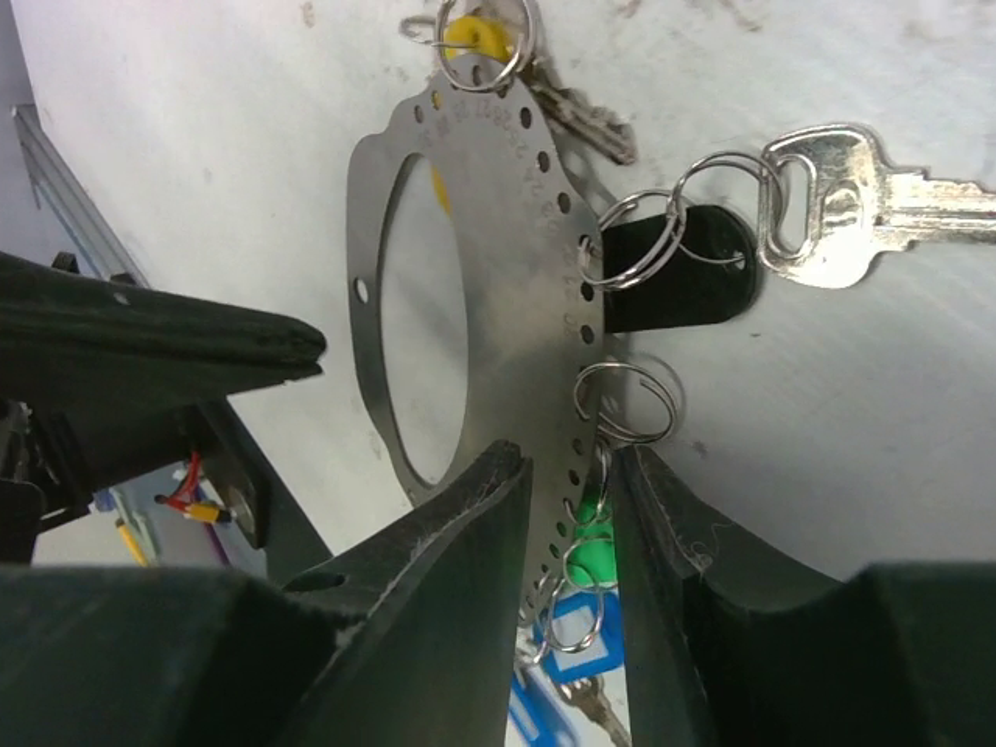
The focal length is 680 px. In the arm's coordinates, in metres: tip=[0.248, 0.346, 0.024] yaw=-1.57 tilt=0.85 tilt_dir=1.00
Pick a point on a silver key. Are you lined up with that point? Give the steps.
Silver key: pixel (881, 209)
Going straight down, the gripper lands at: (592, 441)
Offset right in the picture ≈ 0.052 m
Offset up in the picture ≈ 0.059 m
Picture right, in the arm's axes = (cos(yaw), sin(yaw)) = (cos(-1.57), sin(-1.57)) = (0.001, -1.000)
Picture up, in the arm's axes = (-sin(yaw), cos(yaw)) = (1.000, 0.001)
Move = offset right * picture right + offset up * picture up = 0.052 * (0.001, -1.000) + 0.059 * (1.000, 0.001) = (0.059, -0.052) m
New position = tip + move = (0.248, 0.346) + (0.059, -0.052) = (0.307, 0.294) m
Length of the move = sqrt(0.059^2 + (-0.052)^2) = 0.079 m
Lined up (within 0.02 m)? 0.079 >= 0.02, so no
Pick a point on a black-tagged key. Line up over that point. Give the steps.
Black-tagged key: pixel (699, 294)
Going straight down, the gripper lands at: (592, 441)
Offset right in the picture ≈ 0.022 m
Offset up in the picture ≈ 0.039 m
Picture right, in the arm's axes = (cos(yaw), sin(yaw)) = (cos(-1.57), sin(-1.57)) = (0.001, -1.000)
Picture up, in the arm's axes = (-sin(yaw), cos(yaw)) = (1.000, 0.001)
Move = offset right * picture right + offset up * picture up = 0.022 * (0.001, -1.000) + 0.039 * (1.000, 0.001) = (0.039, -0.022) m
New position = tip + move = (0.248, 0.346) + (0.039, -0.022) = (0.287, 0.324) m
Length of the move = sqrt(0.039^2 + (-0.022)^2) = 0.045 m
Lined up already (within 0.02 m)? 0.045 >= 0.02, so no
